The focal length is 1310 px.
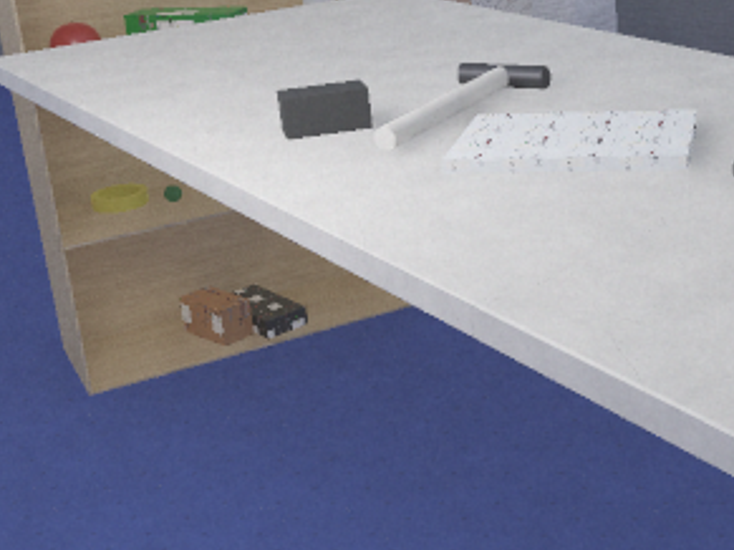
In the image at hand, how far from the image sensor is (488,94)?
148.6 cm

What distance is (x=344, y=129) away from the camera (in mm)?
1422

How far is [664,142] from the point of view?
1215 mm

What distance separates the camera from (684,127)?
125.5 cm

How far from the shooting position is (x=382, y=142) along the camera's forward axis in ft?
4.382

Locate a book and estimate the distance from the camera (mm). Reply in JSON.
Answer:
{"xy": [573, 142], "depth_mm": 1247}

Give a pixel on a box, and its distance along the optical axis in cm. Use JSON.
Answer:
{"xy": [324, 109], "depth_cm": 141.0}

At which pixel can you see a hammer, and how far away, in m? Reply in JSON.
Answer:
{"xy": [460, 99], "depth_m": 1.431}

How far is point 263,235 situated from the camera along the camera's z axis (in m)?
2.747

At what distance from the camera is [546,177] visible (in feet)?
3.937

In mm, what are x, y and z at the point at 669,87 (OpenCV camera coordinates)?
(343, -215, 1463)

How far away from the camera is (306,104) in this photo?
4.611 ft
